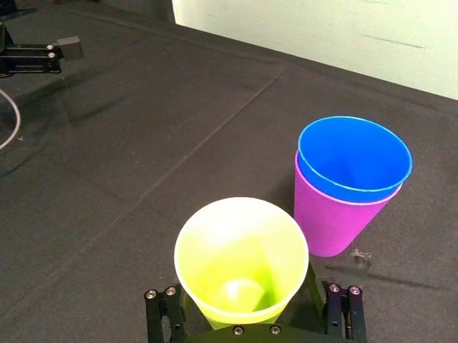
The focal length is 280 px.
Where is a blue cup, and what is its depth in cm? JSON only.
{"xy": [352, 157], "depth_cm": 20.1}
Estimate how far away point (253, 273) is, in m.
0.18
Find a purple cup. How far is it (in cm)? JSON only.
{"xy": [331, 221], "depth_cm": 17.3}
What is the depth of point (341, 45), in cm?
64.7
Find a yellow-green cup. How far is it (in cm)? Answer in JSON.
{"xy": [242, 250], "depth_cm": 17.3}
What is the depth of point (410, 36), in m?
0.56
